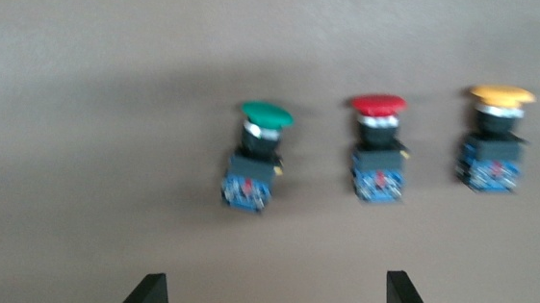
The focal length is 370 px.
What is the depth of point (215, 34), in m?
0.270
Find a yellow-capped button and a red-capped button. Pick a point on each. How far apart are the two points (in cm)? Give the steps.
Yellow-capped button: pixel (493, 95), depth ≈ 26.5 cm
Red-capped button: pixel (371, 105), depth ≈ 26.2 cm
Difference across the image ≈ 8.9 cm
Depth difference = 26.5 - 26.2 = 0.3 cm
Straight-line distance = sqrt(difference across the image^2 + depth difference^2) = sqrt(8.9^2 + 0.3^2) = 8.9 cm
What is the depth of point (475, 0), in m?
0.268
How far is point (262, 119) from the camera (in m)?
0.263
